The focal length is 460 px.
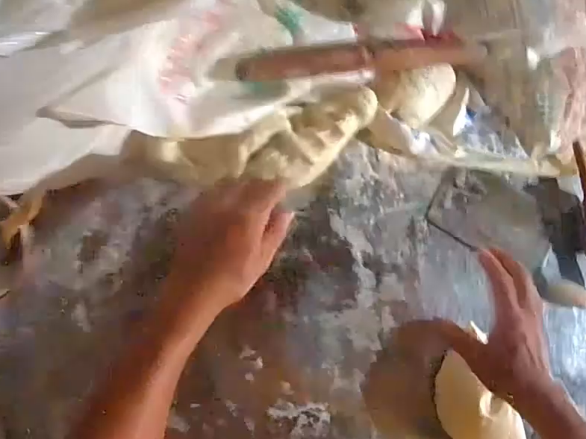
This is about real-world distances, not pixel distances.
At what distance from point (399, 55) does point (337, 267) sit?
26.5 centimetres

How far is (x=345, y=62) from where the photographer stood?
481mm

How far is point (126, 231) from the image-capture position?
537 millimetres

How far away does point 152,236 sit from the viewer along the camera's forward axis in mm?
534

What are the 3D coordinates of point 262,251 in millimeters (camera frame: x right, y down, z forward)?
(-28, 29, 416)

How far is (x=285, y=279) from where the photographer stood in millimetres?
557

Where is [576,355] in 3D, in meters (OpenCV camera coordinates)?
(0.422, 0.205, 0.569)

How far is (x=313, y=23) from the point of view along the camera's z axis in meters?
0.483

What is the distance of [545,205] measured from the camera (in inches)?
22.72

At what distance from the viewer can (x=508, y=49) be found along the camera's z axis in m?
0.508

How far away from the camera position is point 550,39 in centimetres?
47.9

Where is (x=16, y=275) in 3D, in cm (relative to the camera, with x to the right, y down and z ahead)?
(-32.8, 6.5, 46.9)

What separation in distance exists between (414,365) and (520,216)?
0.818ft

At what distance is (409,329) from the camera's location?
552 millimetres

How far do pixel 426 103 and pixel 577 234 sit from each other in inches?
12.00

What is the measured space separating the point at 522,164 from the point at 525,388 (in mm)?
323
